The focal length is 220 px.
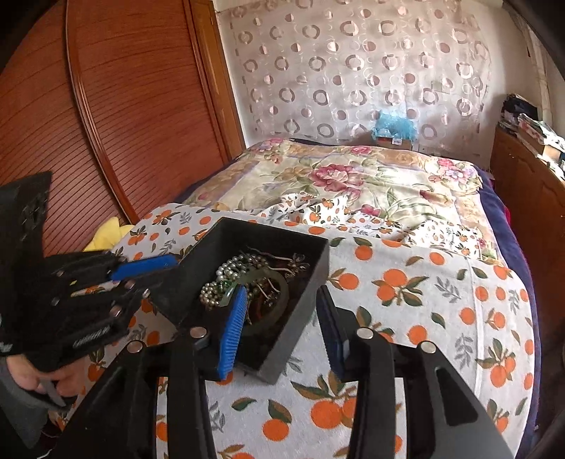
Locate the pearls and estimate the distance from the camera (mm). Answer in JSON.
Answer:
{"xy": [225, 274], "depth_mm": 237}

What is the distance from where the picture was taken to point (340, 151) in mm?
1135

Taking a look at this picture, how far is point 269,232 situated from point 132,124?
899mm

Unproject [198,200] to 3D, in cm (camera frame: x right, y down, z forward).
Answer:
(-34.8, -15.9, 85.8)

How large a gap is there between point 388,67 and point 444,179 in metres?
1.11

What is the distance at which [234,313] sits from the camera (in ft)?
0.31

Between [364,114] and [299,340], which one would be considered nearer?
[299,340]

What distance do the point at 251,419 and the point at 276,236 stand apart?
0.17 metres

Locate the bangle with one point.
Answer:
[278,299]

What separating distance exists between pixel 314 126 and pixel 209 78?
112.3cm

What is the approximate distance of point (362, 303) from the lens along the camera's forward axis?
7.73 inches

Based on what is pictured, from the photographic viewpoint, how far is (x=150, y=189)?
846 millimetres

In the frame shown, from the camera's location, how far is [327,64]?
1.33 meters

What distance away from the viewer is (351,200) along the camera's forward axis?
2.599 feet

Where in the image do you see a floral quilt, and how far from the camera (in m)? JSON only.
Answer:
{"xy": [353, 184], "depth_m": 0.887}

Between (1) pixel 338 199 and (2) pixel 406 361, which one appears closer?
(2) pixel 406 361

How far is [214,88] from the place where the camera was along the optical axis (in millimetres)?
1000

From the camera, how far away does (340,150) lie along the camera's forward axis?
3.745 feet

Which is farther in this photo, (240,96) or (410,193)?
(240,96)

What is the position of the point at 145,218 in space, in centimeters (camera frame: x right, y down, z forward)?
(-29.1, -4.2, 40.1)
